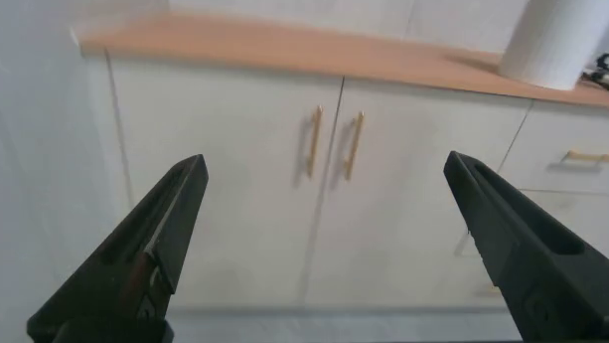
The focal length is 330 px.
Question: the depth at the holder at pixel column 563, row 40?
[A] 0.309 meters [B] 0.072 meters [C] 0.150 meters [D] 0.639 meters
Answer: D

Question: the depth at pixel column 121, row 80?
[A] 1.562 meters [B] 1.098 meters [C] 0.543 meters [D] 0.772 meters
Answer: C

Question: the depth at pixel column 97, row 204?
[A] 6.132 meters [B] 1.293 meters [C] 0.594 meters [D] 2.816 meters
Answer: C

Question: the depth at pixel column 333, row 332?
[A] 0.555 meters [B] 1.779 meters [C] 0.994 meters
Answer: C

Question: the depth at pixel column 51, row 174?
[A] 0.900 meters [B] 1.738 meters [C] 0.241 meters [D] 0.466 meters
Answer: D

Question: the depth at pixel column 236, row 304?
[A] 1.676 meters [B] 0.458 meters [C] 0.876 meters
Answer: C

